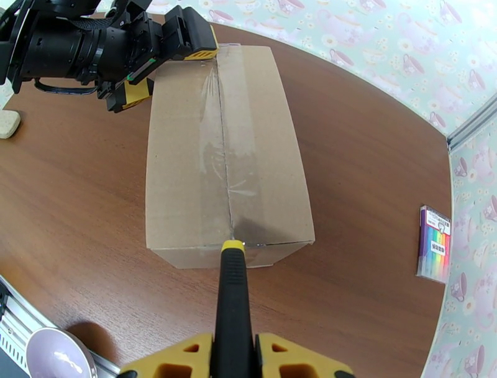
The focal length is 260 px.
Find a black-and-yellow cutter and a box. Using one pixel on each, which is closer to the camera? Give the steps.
Black-and-yellow cutter: at (232, 356), depth ≈ 6.9 cm
Box: at (227, 179), depth ≈ 18.6 cm
Depths: 6.9 < 18.6
Closer: black-and-yellow cutter
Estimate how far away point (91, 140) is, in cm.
38.1
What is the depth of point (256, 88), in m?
0.220
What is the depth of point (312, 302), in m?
0.343
